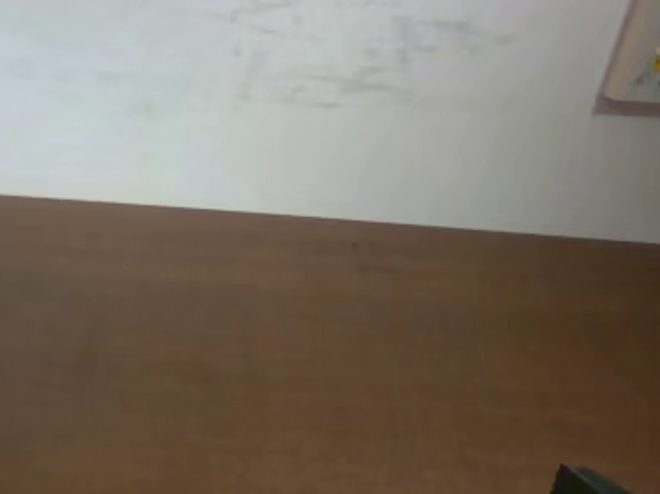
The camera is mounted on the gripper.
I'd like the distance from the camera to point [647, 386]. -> The depth is 45.2 centimeters.
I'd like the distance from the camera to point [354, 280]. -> The depth is 52.7 centimeters.
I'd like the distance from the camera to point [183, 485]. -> The depth is 30.2 centimeters.
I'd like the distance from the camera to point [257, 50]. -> The depth is 55.2 centimeters.
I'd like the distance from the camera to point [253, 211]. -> The depth is 62.1 centimeters.
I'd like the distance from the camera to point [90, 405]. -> The depth is 34.0 centimeters.
